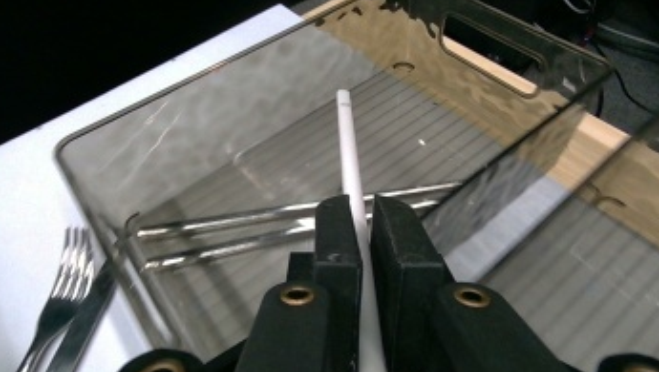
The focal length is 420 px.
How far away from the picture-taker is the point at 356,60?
32.1 cm

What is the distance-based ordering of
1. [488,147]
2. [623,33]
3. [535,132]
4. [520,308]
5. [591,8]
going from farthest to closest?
[623,33], [591,8], [488,147], [520,308], [535,132]

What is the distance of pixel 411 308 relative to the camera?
0.239 feet

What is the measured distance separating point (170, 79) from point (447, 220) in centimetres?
28.0

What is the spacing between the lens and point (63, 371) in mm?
213

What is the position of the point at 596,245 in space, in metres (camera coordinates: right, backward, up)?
(0.155, -0.243, -0.035)

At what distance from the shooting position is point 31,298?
0.243m

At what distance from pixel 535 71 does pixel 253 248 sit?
0.206 m

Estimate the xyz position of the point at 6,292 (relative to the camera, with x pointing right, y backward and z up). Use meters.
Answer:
(-0.199, -0.246, -0.066)

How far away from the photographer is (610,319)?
0.216m

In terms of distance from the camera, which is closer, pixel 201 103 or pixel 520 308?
pixel 520 308

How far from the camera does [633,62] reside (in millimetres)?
1384

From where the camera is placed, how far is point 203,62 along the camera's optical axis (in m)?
0.376

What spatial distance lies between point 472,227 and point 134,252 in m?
0.201

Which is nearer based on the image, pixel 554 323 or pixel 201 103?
pixel 554 323

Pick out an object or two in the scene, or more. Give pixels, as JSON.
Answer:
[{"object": "thin white stick", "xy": [352, 161]}]

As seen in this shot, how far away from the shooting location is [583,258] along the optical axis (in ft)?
0.782

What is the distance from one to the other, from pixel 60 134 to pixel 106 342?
188 mm
